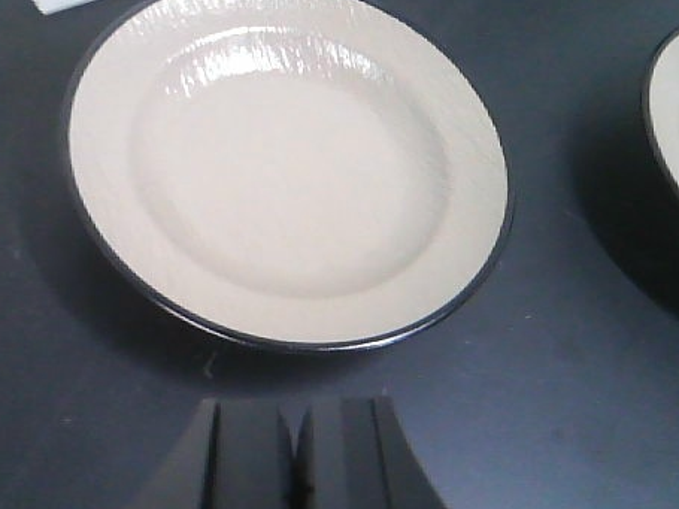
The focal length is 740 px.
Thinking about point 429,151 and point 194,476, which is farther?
point 429,151

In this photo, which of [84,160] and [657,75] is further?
[657,75]

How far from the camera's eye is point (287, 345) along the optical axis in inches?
11.96

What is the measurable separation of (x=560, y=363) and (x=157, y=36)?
0.277m

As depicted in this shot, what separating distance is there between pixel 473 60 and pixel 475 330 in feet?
0.674

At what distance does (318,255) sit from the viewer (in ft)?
1.167

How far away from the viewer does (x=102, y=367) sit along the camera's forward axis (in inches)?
13.79

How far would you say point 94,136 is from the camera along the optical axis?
34.3cm

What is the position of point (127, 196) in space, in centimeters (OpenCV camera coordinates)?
(-9.8, -2.7, 33.7)

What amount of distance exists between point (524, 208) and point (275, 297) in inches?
7.83

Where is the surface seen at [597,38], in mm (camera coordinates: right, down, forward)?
(187, -157, 554)

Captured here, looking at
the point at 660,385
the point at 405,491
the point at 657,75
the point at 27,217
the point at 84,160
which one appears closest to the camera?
the point at 405,491

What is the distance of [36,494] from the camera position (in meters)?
0.315

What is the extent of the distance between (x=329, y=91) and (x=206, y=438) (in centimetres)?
32.4

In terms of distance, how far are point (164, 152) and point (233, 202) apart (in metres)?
0.043

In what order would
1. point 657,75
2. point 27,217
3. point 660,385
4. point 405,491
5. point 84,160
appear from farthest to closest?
point 657,75
point 660,385
point 27,217
point 84,160
point 405,491

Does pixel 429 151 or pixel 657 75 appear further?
pixel 657 75

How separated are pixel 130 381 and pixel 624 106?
37.8cm

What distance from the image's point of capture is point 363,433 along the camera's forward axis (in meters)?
0.103

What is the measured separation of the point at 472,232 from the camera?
1.181 ft

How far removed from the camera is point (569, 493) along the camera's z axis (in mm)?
374

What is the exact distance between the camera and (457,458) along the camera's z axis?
36.9 centimetres

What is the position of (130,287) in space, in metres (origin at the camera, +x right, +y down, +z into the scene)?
(-0.108, 0.017, 0.376)
